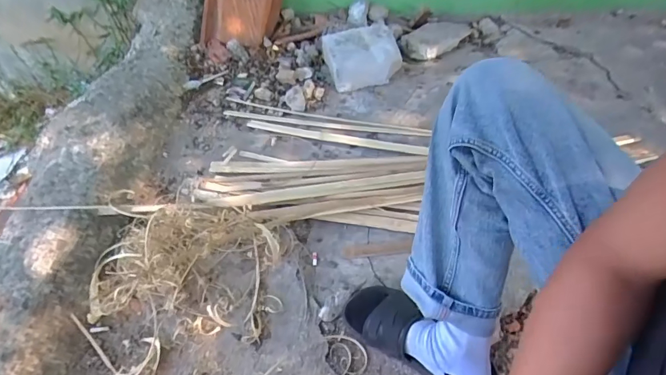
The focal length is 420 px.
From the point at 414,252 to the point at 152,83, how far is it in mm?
992

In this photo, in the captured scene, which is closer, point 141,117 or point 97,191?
point 97,191

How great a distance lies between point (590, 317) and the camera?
13.90 inches

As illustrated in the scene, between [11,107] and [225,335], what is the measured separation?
1.744 m

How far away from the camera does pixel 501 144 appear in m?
0.473

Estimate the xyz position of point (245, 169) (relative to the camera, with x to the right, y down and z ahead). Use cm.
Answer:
(-22.4, -4.6, 106.1)

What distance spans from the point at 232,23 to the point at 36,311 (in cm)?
110.1

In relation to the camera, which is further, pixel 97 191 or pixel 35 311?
pixel 97 191

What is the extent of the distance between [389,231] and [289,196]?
238 mm

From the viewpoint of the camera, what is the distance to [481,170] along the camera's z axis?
0.497m

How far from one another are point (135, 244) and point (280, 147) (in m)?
0.470

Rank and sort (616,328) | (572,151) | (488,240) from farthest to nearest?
1. (488,240)
2. (572,151)
3. (616,328)

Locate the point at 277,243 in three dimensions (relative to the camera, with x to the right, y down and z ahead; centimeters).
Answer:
(-11.5, 11.6, 85.6)

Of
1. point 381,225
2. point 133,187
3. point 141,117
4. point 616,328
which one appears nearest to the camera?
point 616,328

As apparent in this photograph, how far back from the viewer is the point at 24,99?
191.0cm

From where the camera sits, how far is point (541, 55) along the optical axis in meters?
1.295

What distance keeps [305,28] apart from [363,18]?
0.211 metres

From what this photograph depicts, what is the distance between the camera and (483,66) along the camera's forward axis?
19.98 inches

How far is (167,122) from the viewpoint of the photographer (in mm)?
1209

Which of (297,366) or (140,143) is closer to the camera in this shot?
(297,366)

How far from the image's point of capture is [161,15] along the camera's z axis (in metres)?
1.477

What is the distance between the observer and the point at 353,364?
74.1 centimetres

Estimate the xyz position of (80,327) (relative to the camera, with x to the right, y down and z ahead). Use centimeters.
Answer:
(-47.5, 26.3, 78.3)
